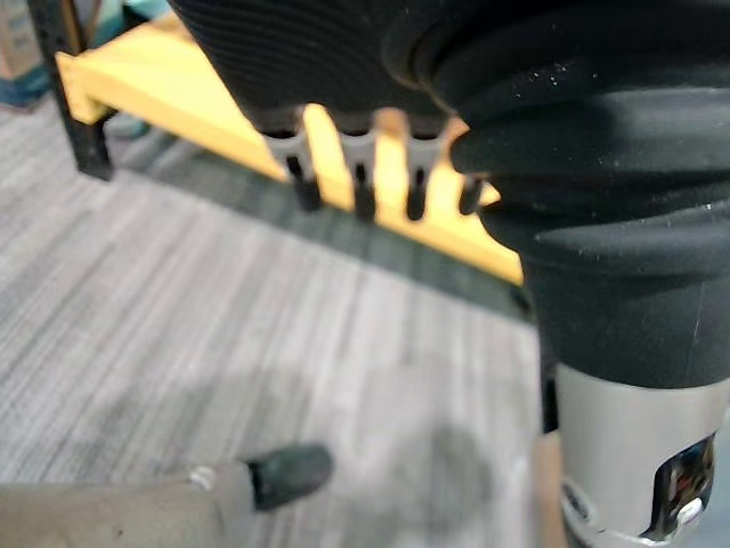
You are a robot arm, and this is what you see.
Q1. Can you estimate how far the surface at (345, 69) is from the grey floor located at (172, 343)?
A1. 0.480m or so.

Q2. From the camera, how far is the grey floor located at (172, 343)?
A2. Close to 0.451m.

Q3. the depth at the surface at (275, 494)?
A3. Close to 0.400m.

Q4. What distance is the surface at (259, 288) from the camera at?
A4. 0.541m, roughly.

